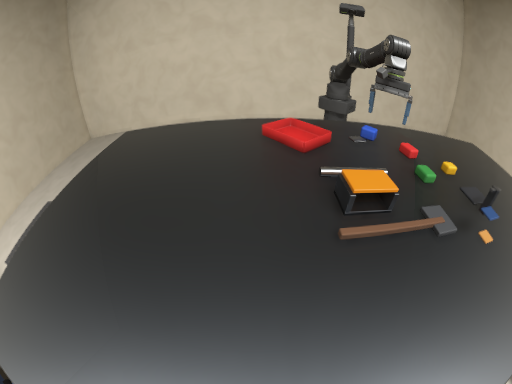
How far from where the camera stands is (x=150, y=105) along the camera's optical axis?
329.5 cm

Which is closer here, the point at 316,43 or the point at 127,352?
the point at 127,352

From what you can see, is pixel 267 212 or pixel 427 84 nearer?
pixel 267 212

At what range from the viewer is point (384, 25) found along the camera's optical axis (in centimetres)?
223.2

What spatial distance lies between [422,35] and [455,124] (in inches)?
89.82

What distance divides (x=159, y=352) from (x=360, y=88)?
4.15 m

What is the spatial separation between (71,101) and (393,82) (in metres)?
5.21

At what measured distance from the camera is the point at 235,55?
2822mm

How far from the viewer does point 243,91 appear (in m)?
3.22

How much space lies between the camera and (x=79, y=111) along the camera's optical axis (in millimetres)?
3060

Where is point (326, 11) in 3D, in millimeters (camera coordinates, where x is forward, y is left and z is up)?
(2255, -1167, 2988)

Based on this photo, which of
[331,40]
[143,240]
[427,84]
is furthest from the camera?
[427,84]

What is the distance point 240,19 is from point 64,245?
11.827 ft

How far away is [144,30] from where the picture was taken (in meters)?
2.37

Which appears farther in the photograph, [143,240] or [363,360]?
[143,240]

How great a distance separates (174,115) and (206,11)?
6.647ft

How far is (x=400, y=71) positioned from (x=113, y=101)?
180.67 inches

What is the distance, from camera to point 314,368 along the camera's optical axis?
15.5cm

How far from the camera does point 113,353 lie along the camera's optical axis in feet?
0.49

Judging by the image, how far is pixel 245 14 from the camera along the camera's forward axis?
236.6 cm

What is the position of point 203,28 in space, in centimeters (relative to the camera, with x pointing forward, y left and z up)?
(249.2, 86.6, 269.6)

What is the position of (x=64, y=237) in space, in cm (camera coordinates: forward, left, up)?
(29.4, 42.1, -10.0)

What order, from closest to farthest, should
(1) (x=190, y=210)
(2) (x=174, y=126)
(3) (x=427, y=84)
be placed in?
(1) (x=190, y=210), (2) (x=174, y=126), (3) (x=427, y=84)
